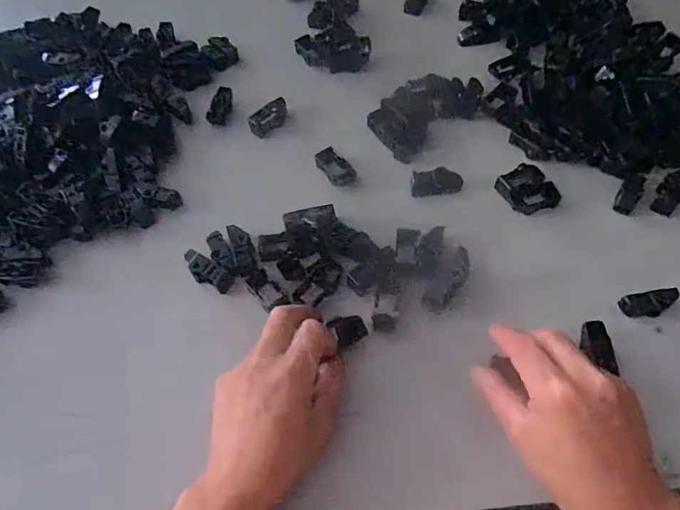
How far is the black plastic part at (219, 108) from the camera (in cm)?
55.4
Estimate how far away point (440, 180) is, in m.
0.473
